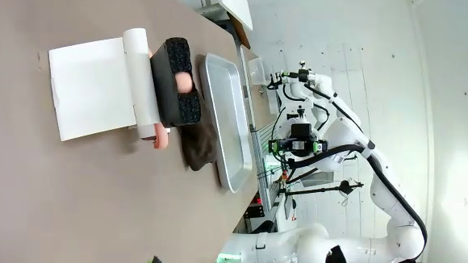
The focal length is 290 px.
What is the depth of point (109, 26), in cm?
36.8
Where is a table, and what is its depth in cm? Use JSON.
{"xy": [35, 210], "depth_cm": 24.2}
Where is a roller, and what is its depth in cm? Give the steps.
Position in the image: (138, 82)
Opposite edges: (130, 86), (153, 82)
Span in the image = √((153 − 130)² + (86 − 82)²) = 23 px
True span ≈ 2.5 cm
Distance = focal length × true span / span in the image = 290 × 2.5 / 23 = 31.5 cm
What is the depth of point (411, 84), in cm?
302.0
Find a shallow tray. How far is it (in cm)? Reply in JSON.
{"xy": [229, 106], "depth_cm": 88.8}
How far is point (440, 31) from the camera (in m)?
2.21
